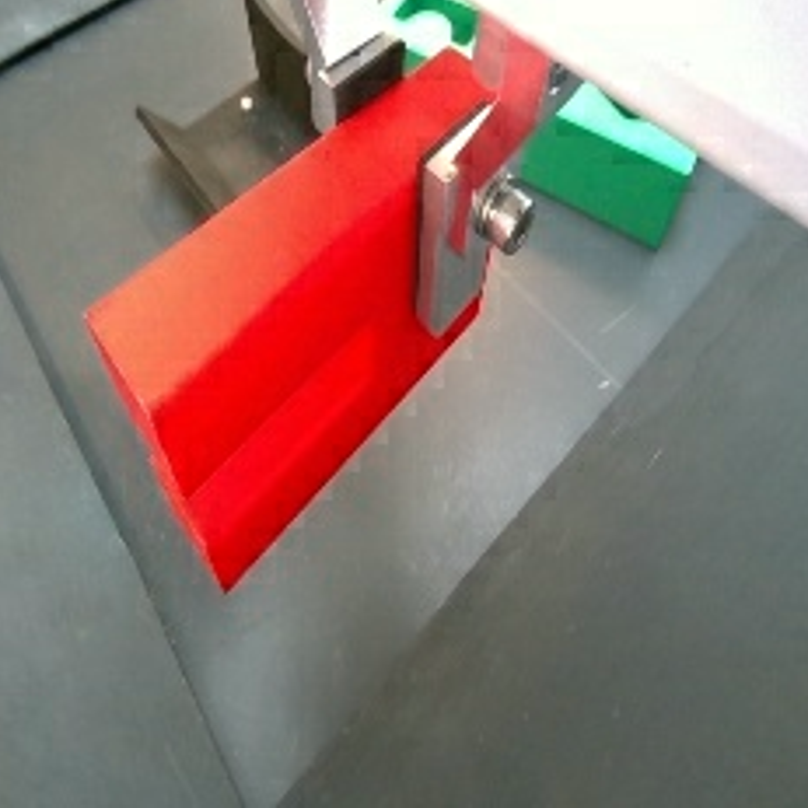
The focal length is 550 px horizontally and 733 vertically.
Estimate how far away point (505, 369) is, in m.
0.321
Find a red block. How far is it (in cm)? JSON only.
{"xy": [260, 351], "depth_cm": 10.5}
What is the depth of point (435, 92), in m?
0.134
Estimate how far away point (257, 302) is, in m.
0.103
